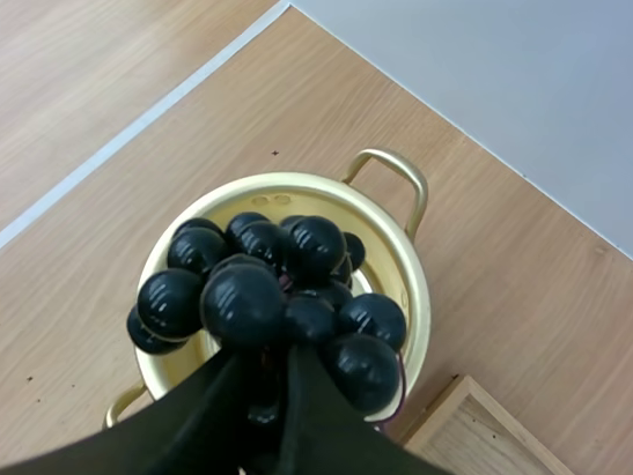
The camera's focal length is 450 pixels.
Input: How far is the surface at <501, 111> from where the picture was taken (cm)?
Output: 31.5 cm
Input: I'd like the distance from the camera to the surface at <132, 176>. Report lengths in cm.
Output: 36.4 cm
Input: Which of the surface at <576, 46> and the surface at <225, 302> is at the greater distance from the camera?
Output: The surface at <576, 46>
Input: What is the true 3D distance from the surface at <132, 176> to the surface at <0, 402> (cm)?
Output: 18.8 cm
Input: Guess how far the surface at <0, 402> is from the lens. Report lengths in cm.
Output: 30.9 cm
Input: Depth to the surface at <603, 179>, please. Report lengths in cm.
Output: 28.9 cm
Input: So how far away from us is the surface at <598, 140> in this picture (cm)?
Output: 26.9 cm
